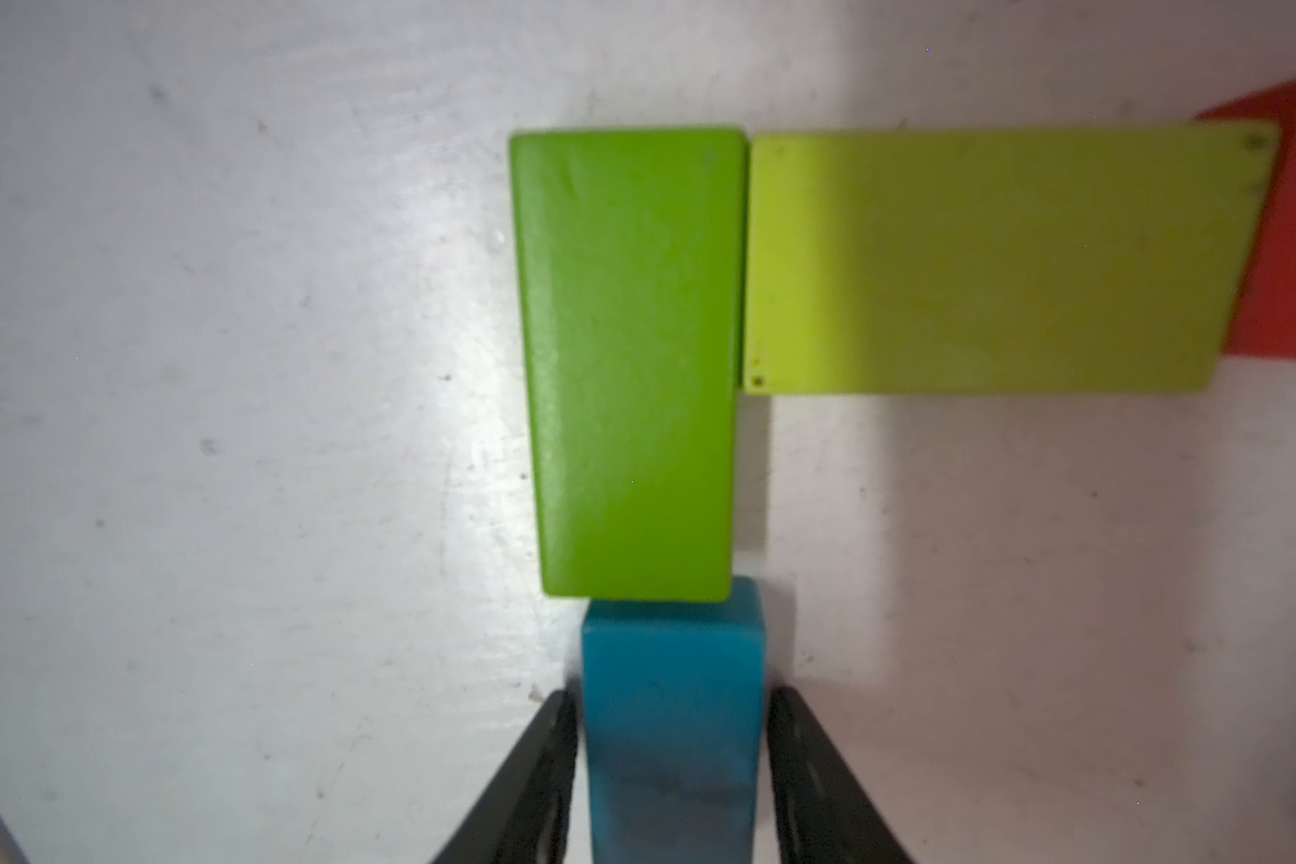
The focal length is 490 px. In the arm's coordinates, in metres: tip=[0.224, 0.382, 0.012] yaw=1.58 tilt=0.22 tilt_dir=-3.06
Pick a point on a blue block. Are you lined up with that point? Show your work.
Blue block: at (672, 644)
Going straight down, the gripper lands at: (682, 716)
Offset right in the picture ≈ -0.002 m
Offset up in the picture ≈ 0.024 m
Picture right, in the arm's axes = (cos(yaw), sin(yaw)) = (cos(1.58), sin(1.58)) = (-0.009, 1.000)
Picture up, in the arm's axes = (-sin(yaw), cos(yaw)) = (-1.000, -0.009)
Move = offset right × picture right + offset up × picture up = -0.002 × (-0.009, 1.000) + 0.024 × (-1.000, -0.009) = (-0.024, -0.002) m
New position = tip + move = (0.224, 0.382) + (-0.024, -0.002) = (0.200, 0.380) m
Distance to move = √((-0.024)² + (-0.002)²) = 0.024 m
Lined up (within 0.02 m)? 0.024 ≥ 0.02, so no
